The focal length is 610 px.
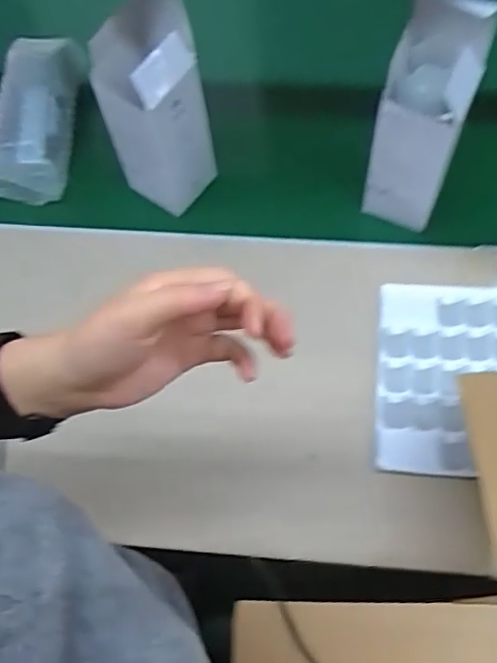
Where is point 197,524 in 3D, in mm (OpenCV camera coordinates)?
(-46, 180, 552)

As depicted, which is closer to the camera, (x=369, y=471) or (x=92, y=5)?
(x=369, y=471)

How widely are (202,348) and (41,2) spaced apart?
77.5cm

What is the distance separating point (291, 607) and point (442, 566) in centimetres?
17.6

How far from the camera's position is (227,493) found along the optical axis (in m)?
0.563

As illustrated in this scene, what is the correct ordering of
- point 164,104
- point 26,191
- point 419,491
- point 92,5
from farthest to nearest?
point 92,5 > point 26,191 > point 164,104 > point 419,491

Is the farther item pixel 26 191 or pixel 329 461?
pixel 26 191

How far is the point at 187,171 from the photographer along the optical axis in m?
0.717

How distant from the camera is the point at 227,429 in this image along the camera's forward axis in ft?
1.910

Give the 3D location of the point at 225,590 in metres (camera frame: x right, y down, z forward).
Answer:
(-0.020, 0.234, 0.530)

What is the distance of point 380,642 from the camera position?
0.390 meters

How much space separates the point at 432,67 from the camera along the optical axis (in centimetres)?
54.8

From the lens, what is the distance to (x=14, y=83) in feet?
2.444

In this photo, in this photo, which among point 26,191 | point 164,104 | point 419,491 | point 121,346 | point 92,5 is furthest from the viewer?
point 92,5

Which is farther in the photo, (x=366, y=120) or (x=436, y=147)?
(x=366, y=120)

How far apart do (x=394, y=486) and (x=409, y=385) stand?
10.1 cm

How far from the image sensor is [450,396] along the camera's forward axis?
0.587 meters

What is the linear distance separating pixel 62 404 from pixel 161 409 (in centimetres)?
26.2

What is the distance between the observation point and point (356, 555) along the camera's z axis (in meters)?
0.539

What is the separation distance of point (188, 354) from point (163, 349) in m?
0.021

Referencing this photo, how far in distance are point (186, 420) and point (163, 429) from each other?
2.3 cm

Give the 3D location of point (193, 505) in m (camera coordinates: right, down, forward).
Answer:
(-0.050, 0.163, 0.559)

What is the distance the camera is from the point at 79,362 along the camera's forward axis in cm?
31.7
